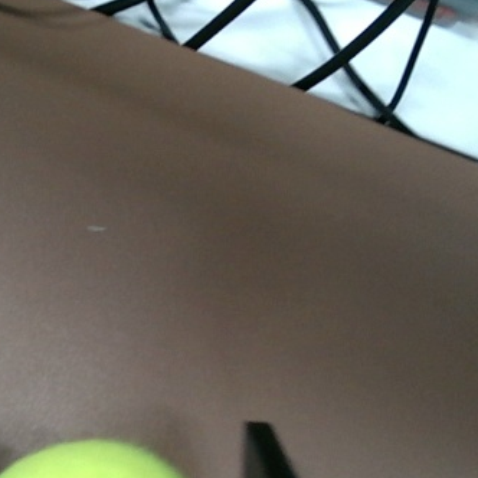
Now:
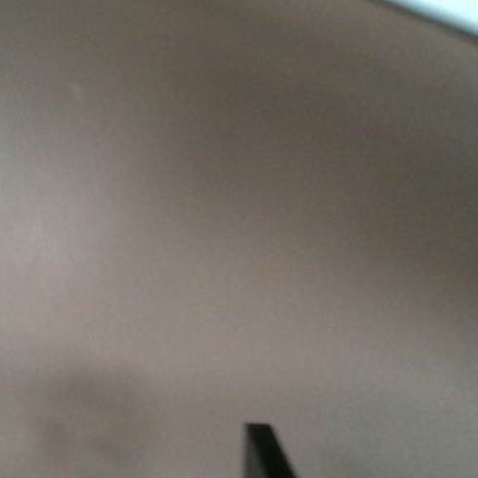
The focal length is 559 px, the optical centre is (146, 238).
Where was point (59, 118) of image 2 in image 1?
[73, 255]
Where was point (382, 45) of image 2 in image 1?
[425, 185]
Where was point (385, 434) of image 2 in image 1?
out of view
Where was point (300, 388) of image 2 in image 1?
out of view
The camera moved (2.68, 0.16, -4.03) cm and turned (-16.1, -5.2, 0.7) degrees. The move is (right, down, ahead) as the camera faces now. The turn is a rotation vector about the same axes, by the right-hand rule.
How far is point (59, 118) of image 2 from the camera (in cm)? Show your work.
In image 1: (73, 255)
Lens distortion: small
Without the rotation = (73, 255) rotated by (16.1, 5.2, -0.7) degrees = (122, 96)
Disparity in x = 122 - 59 = 63 px
Pixels from centre = 122 - 146 = -24 px
Depth = (focal length · move right - pixels from centre · move ahead) / disparity = (559 · 2.68 - (-24) · (-4.03)) / 63 = (1498.12 - 96.72) / 63 = 1401.4 / 63 = 22.2 cm
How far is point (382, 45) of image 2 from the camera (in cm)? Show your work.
In image 1: (425, 185)
Lens distortion: small
Without the rotation = (425, 185) rotated by (16.1, 5.2, -0.7) degrees = (514, 5)
Disparity in x = 514 - 382 = 132 px
Pixels from centre = 514 - 146 = 368 px
Depth = (focal length · move right - pixels from centre · move ahead) / disparity = (559 · 2.68 - 368 · (-4.03)) / 132 = (1498.12 - (-1483.04)) / 132 = 2981.16 / 132 = 22.6 cm
